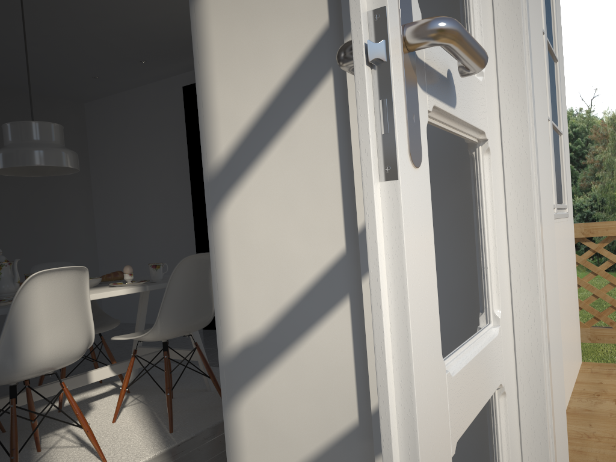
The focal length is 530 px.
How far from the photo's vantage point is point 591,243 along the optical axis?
406 centimetres

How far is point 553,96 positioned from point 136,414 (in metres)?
2.95

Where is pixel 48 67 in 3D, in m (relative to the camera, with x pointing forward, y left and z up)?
(4.93, 2.40, 1.70)

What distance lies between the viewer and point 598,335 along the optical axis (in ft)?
13.3

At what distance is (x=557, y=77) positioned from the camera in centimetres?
342

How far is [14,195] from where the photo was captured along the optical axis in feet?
17.9

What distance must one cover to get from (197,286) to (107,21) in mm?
2625

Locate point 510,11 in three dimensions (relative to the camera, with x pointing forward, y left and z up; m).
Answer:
(1.01, -0.38, 0.46)

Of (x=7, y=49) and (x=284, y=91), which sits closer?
(x=284, y=91)

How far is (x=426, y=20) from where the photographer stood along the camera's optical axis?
59cm

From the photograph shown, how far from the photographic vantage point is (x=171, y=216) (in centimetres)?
562

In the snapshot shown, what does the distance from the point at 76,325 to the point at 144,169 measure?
4064 mm

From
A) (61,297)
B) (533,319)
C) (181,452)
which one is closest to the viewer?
(533,319)

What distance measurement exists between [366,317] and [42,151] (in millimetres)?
1849

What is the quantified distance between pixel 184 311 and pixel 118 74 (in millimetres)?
3717

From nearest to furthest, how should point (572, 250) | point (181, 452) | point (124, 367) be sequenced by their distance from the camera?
point (181, 452) → point (124, 367) → point (572, 250)

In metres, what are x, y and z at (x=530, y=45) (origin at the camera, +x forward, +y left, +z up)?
(1.05, -0.44, 0.41)

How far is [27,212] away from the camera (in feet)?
18.3

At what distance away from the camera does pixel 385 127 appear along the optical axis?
58 centimetres

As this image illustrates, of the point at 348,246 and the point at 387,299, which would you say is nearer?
the point at 387,299

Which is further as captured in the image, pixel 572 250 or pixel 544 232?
pixel 572 250

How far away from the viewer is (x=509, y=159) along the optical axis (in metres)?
1.03

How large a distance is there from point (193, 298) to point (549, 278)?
175 centimetres
